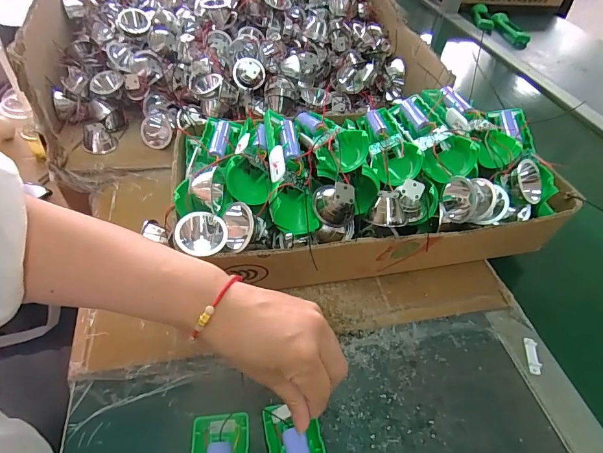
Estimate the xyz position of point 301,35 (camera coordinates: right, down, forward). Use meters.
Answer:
(0.000, -0.275, 0.556)

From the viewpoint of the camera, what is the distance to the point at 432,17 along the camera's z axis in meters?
1.025

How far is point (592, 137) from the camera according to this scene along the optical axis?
0.664 meters

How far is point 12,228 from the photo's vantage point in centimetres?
25.0

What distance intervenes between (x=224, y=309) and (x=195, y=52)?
410mm

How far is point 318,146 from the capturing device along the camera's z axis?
382 millimetres

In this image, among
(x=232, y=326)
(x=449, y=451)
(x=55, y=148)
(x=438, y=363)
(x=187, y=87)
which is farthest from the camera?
(x=187, y=87)

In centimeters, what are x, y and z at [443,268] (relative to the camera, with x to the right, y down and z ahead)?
(15.7, 4.6, 42.6)

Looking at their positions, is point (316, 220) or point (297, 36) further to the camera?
point (297, 36)

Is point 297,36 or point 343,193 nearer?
point 343,193

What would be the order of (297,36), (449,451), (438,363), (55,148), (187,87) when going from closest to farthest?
1. (449,451)
2. (438,363)
3. (55,148)
4. (187,87)
5. (297,36)

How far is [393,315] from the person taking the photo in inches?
15.07

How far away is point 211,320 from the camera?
25.6 centimetres

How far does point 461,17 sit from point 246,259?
92.8 centimetres

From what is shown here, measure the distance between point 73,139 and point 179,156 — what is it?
0.186 meters

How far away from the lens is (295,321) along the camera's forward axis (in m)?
0.258

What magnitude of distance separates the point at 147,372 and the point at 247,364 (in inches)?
5.14

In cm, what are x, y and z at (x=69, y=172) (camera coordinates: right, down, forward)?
(-28.0, -6.5, 46.4)

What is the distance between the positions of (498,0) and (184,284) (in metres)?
1.059

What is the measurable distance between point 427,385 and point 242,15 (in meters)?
0.546

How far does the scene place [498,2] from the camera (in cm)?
94.3

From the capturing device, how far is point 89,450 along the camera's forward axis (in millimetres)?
295

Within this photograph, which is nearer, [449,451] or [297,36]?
[449,451]
